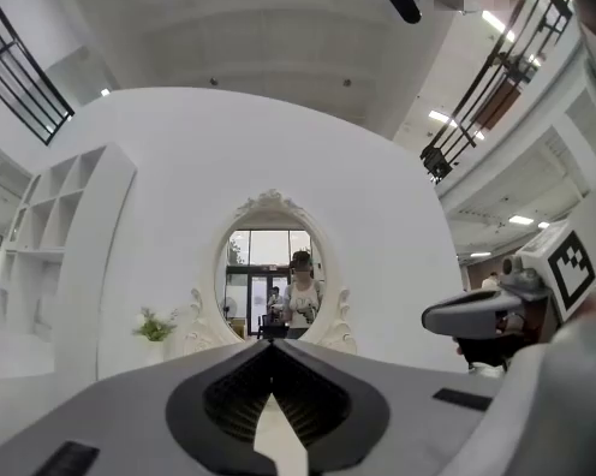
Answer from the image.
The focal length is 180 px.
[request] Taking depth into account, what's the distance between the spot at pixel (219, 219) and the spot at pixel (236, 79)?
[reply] Roughly 472.6 cm.
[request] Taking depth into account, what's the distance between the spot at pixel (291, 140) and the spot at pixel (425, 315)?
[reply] Roughly 111.8 cm.
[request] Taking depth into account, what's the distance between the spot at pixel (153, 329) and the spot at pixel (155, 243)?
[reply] Roughly 41.3 cm.
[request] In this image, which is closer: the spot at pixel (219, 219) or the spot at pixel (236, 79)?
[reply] The spot at pixel (219, 219).
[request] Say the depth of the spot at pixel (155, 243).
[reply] Roughly 69.4 cm.
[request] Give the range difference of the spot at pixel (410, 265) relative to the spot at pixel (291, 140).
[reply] Roughly -22.8 cm.
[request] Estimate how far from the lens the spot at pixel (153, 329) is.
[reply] Roughly 47.2 cm.
